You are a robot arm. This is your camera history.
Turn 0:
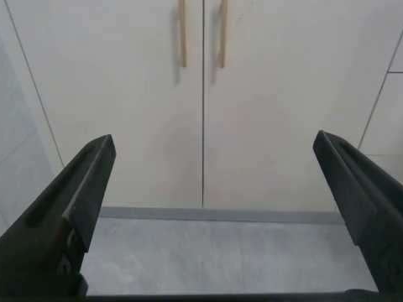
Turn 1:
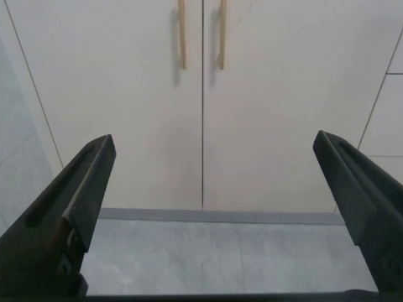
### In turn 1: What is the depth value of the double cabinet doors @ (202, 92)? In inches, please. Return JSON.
{"result_in": 25.2}

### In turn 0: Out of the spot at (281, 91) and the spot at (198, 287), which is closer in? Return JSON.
{"result": "spot at (281, 91)"}

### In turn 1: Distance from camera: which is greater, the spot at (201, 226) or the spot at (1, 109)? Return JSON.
{"result": "spot at (201, 226)"}

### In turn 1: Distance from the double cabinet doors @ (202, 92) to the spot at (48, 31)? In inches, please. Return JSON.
{"result_in": 14.0}

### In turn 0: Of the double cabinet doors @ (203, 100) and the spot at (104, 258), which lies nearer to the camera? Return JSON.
{"result": "double cabinet doors @ (203, 100)"}

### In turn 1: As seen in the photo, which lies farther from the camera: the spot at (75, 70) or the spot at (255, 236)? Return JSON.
{"result": "spot at (255, 236)"}

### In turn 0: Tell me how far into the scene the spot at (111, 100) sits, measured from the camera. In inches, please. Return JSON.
{"result_in": 26.0}

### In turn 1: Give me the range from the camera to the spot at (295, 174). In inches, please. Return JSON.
{"result_in": 30.4}

